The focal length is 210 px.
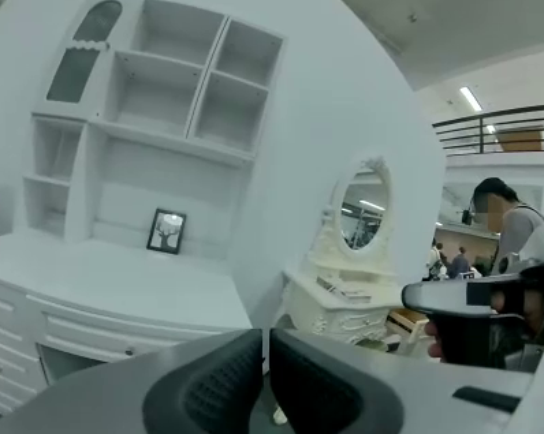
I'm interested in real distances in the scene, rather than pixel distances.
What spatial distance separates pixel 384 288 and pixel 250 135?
4.314ft

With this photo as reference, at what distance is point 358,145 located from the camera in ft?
4.55

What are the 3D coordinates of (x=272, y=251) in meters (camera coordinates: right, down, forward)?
(0.005, 0.211, 1.240)

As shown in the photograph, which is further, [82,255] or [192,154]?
[192,154]

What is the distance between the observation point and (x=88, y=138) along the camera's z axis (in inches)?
26.50

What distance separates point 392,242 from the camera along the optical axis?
1.59m

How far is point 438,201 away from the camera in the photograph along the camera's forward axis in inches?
71.69

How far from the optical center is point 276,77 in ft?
2.97

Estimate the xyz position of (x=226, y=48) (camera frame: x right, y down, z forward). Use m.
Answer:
(-0.254, -0.973, 0.997)

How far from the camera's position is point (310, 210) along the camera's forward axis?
4.291 feet

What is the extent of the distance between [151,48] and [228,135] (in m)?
0.70

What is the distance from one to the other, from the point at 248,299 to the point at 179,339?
76.3 centimetres

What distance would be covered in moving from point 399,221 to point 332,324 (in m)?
1.16

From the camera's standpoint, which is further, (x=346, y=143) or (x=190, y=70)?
(x=346, y=143)

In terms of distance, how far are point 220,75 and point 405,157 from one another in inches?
60.96

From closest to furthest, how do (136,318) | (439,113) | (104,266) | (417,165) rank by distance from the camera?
(136,318)
(104,266)
(417,165)
(439,113)

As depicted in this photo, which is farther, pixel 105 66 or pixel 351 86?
pixel 351 86

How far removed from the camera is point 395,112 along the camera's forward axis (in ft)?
4.91

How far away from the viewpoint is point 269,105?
0.89 m

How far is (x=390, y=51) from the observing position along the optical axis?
3048 millimetres

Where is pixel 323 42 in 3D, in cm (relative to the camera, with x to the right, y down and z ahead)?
(36.2, -122.4, 120.3)

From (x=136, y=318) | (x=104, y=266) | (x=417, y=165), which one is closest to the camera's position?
(x=136, y=318)

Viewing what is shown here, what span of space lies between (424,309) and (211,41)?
4.716ft
